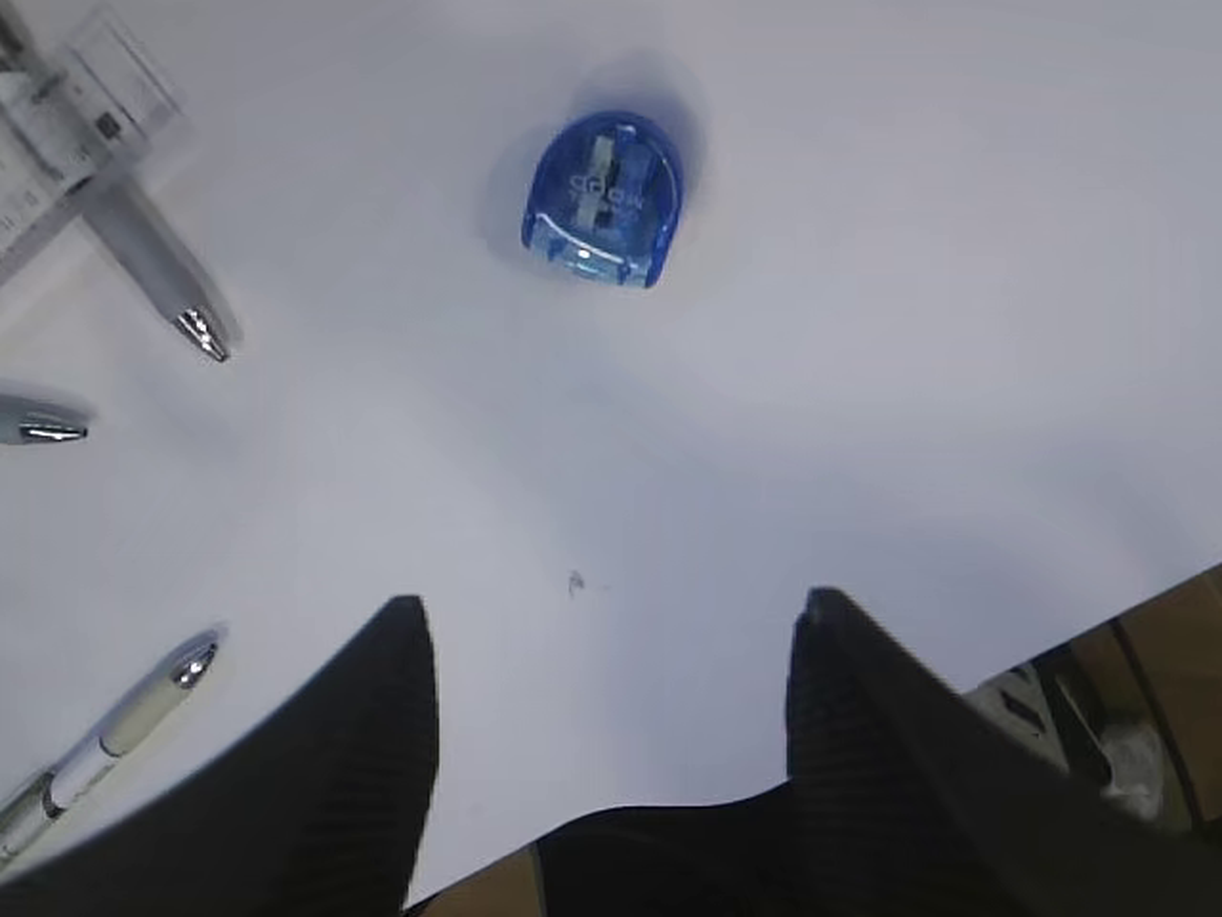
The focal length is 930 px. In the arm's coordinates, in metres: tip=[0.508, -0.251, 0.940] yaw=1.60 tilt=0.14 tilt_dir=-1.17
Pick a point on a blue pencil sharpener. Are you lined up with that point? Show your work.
Blue pencil sharpener: at (606, 197)
Where the gripper would land: (663, 276)
Offset right in the image ≈ -0.013 m
Offset up in the image ≈ 0.024 m
Image right, in the arm's axes = (cos(yaw), sin(yaw)) = (cos(1.60), sin(1.60)) = (-0.029, 1.000)
Image up, in the arm's axes = (-sin(yaw), cos(yaw)) = (-1.000, -0.029)
Move = offset right * image right + offset up * image up = -0.013 * (-0.029, 1.000) + 0.024 * (-1.000, -0.029) = (-0.024, -0.014) m
New position = tip + move = (0.508, -0.251) + (-0.024, -0.014) = (0.484, -0.265) m
Distance to move = sqrt((-0.024)^2 + (-0.014)^2) = 0.028 m
Lined up (within 0.02 m)? 0.028 >= 0.02, so no
